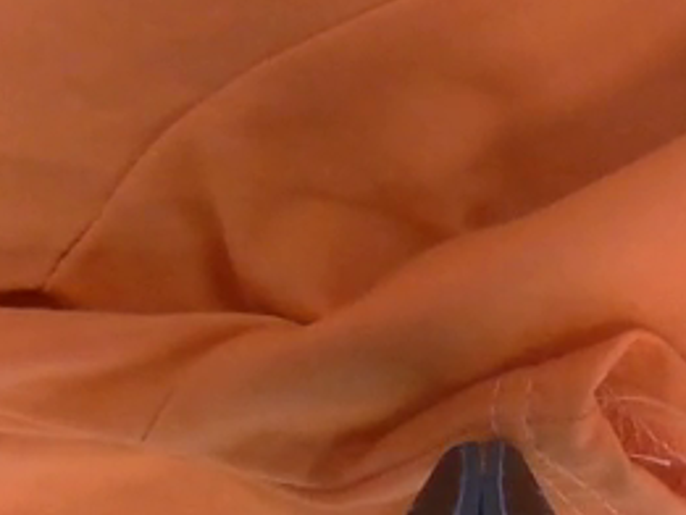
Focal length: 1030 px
Input: If you measured from the camera, would the surface at (432, 476) or the surface at (90, 80) be closer? Return JSON.
Output: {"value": "surface at (432, 476)"}
Input: How much distance separates the camera from the surface at (143, 203) (cm)? A rough figure will do. Return JSON.
Output: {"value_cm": 17}
Input: Verify: the surface at (600, 240) has smaller depth from the camera than the surface at (98, 319). Return JSON.
Output: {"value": true}
Input: Work out how far the surface at (524, 416) is from the camera's viewpoint. Use cm. A rough figure will do. Return JSON.
Output: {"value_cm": 14}
Input: distance the surface at (432, 476) and the surface at (98, 319)
Use cm. A rough figure will do. Return JSON.
Output: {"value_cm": 6}
Input: What's the spatial distance between the surface at (524, 416) and the surface at (90, 80) (cm)? A rough figure will do. Return JSON.
Output: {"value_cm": 9}
Input: What's the depth to the surface at (51, 313) (cm)? A rough figure will do. Return JSON.
Output: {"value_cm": 16}
